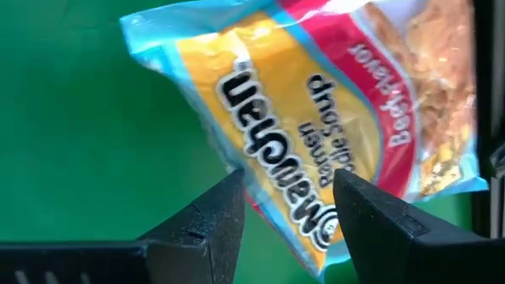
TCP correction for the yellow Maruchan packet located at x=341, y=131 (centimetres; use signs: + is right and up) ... 1.8, 2.1
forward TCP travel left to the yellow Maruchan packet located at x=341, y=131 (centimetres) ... 0.6
